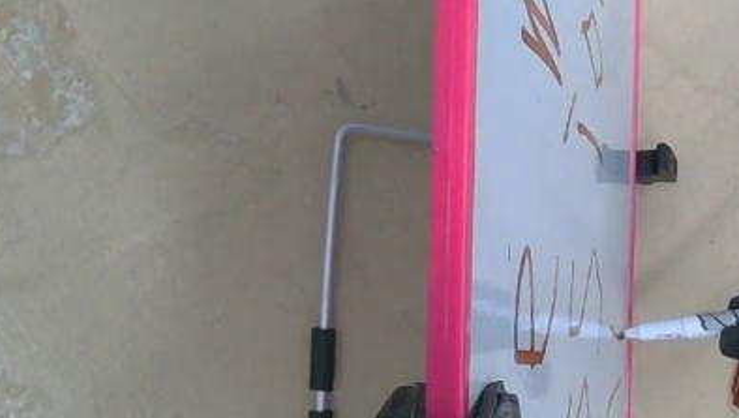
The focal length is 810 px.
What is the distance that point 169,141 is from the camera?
0.339 metres

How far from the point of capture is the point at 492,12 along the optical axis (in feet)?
0.477

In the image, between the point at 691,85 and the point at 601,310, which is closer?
the point at 601,310

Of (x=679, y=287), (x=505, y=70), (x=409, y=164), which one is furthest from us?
(x=679, y=287)

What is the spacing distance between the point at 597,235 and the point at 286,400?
15.4 centimetres

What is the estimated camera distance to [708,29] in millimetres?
426

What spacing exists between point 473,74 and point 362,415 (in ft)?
0.807

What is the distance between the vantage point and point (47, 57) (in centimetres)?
32.8

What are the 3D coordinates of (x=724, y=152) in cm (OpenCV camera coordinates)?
(19.6, -3.2, 42.4)

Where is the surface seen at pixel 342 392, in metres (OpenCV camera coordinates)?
(-0.011, 0.080, 0.350)

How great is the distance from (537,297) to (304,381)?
18.9 centimetres

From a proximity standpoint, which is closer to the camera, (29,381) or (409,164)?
(29,381)

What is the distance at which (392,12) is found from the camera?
1.216 feet

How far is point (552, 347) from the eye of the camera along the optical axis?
19.6 cm

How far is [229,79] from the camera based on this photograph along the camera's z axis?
0.347 m

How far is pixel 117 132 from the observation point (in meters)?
0.333

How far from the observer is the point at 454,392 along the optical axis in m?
0.123

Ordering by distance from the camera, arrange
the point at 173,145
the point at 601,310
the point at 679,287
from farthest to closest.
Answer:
the point at 679,287 → the point at 173,145 → the point at 601,310

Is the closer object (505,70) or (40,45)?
(505,70)

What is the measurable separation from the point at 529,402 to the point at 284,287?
189mm

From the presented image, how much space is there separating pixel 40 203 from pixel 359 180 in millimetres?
124

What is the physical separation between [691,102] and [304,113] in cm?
21.0

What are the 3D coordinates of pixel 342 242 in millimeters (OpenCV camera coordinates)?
(-10, 15, 356)
